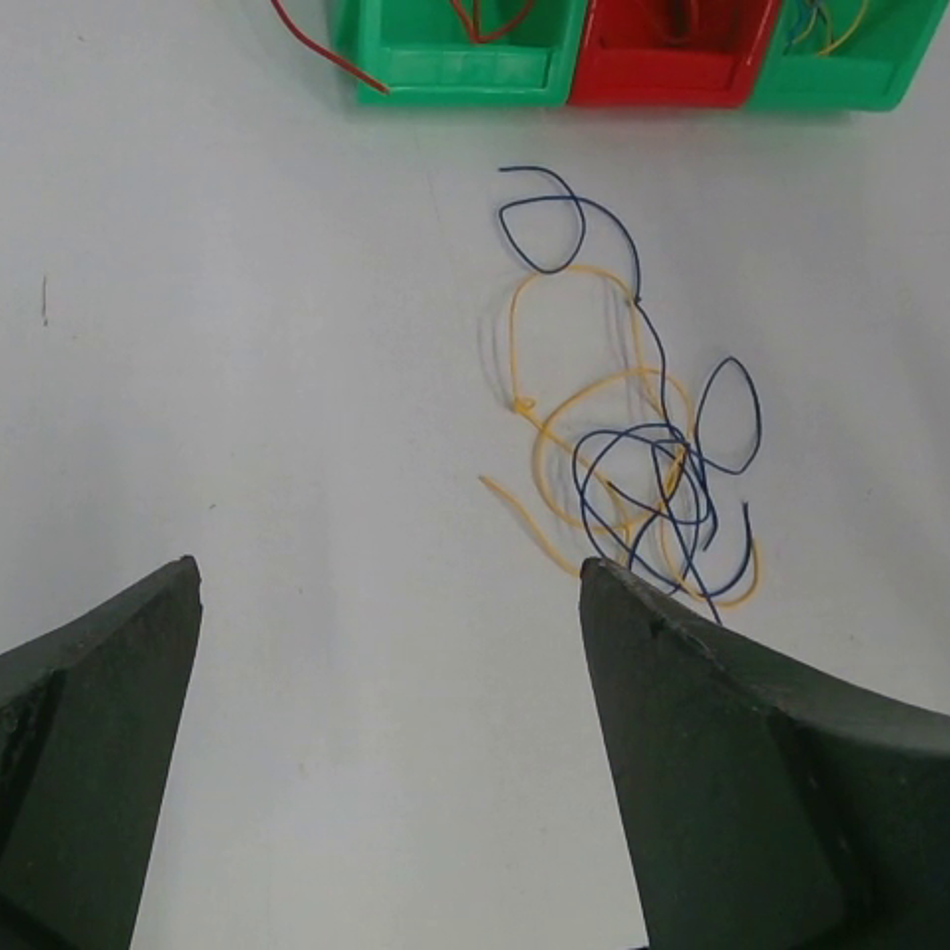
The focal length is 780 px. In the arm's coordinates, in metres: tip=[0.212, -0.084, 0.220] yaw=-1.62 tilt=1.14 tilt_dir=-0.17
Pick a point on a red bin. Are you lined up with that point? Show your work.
Red bin: pixel (656, 70)
Going straight down, the gripper lands at: (278, 629)
Offset right in the image ≈ 0.199 m
Offset up in the image ≈ 0.307 m
Image right, in the arm's axes = (cos(yaw), sin(yaw)) = (cos(-1.62), sin(-1.62)) = (-0.049, -0.999)
Image up, in the arm's axes = (-sin(yaw), cos(yaw)) = (0.999, -0.049)
Move = offset right × image right + offset up × image up = 0.199 × (-0.049, -0.999) + 0.307 × (0.999, -0.049) = (0.297, -0.214) m
Goal = tip + move = (0.212, -0.084) + (0.297, -0.214) = (0.509, -0.298) m
Length of the move = √(0.297² + (-0.214)²) = 0.366 m
Lined up (within 0.02 m)? 0.366 ≥ 0.02, so no
